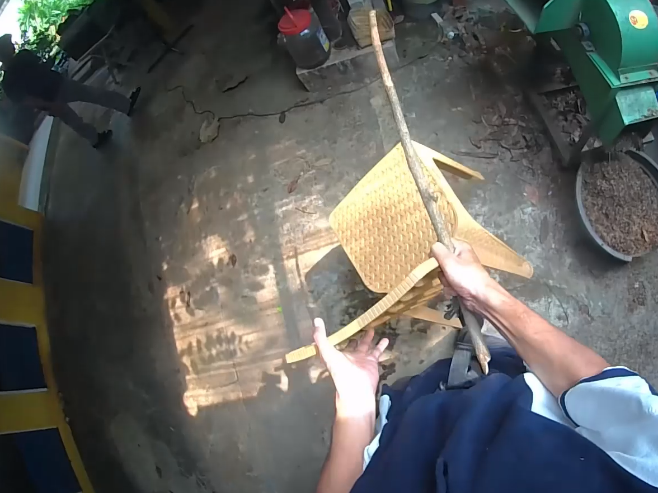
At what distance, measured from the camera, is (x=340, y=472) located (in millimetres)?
431

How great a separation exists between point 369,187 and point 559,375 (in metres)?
0.77

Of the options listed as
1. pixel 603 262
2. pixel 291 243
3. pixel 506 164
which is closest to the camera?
pixel 603 262

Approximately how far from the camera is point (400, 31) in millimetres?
1934

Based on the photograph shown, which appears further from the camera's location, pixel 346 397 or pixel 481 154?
pixel 481 154

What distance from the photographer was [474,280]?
17.15 inches

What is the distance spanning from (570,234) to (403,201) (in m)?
1.00

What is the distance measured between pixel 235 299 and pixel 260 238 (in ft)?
1.18

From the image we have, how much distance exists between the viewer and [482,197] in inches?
59.27

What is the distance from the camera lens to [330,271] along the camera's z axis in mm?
1663

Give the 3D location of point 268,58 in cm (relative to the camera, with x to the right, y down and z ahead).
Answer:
(-47.1, -130.2, 212.3)

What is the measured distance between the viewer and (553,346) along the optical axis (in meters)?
0.36

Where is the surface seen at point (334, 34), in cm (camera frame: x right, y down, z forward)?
(-1.8, -125.6, 176.6)

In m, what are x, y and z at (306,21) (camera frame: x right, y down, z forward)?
(-0.163, -1.140, 1.481)

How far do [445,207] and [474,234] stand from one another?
11.0 centimetres

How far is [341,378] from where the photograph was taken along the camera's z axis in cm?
49.3

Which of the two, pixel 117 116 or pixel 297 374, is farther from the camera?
pixel 117 116

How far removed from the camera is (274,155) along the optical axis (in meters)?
1.96

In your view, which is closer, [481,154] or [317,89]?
[481,154]

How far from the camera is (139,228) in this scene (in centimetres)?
225.9

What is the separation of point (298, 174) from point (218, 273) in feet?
2.36

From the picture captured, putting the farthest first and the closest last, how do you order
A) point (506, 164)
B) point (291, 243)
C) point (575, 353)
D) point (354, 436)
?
point (291, 243) → point (506, 164) → point (354, 436) → point (575, 353)

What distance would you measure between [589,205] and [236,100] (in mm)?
2184
